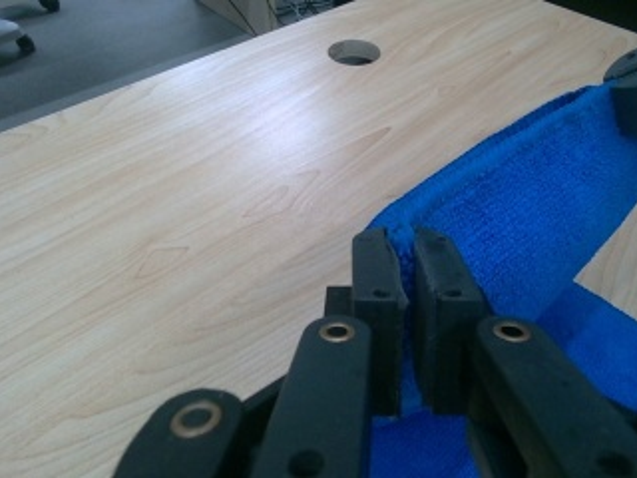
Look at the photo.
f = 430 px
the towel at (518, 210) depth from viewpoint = 115 mm
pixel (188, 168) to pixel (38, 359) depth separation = 87 mm
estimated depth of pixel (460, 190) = 108 mm
